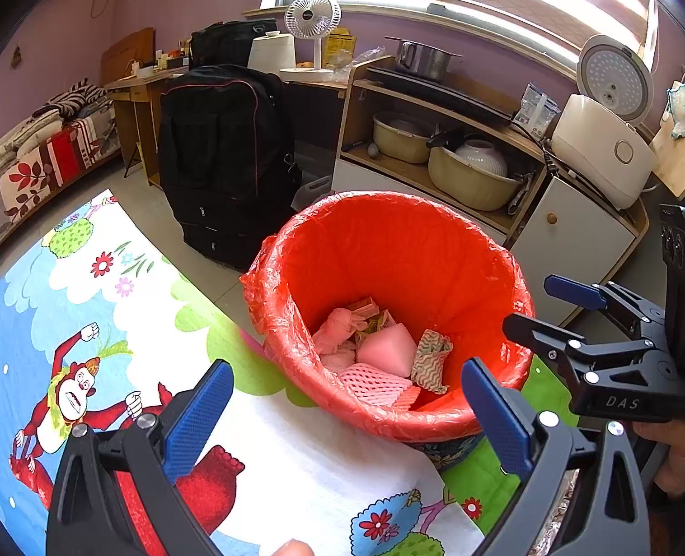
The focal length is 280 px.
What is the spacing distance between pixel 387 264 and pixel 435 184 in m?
0.38

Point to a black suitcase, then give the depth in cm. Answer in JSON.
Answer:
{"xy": [226, 159], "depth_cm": 69.8}

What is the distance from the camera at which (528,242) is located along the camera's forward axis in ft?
1.67

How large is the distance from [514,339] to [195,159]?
34.76 inches

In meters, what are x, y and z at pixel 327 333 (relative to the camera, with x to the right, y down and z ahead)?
(-0.021, 0.080, 0.396)

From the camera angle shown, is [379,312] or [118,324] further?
[379,312]

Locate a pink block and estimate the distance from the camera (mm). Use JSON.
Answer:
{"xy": [387, 348], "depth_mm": 358}

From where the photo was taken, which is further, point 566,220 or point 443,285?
point 566,220

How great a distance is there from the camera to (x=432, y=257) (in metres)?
0.34

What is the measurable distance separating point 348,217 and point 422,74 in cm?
54.9

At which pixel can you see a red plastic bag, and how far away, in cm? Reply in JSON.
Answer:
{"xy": [439, 239], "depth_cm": 32.6}

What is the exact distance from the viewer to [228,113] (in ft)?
1.98

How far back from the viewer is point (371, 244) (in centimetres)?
35.2

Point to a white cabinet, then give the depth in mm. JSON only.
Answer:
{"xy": [570, 239], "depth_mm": 447}

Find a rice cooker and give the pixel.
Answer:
(607,145)

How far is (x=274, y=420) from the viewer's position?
175 mm

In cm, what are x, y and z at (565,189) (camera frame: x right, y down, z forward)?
(44.4, -18.0, 40.3)

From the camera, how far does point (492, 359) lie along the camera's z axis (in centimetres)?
24.0

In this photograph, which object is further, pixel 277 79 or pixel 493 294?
pixel 277 79

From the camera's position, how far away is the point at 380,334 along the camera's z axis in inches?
14.74

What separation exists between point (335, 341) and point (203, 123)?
2.259ft

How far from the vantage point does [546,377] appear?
0.39m

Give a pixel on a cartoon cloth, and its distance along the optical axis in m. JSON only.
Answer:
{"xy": [122, 303], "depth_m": 0.213}
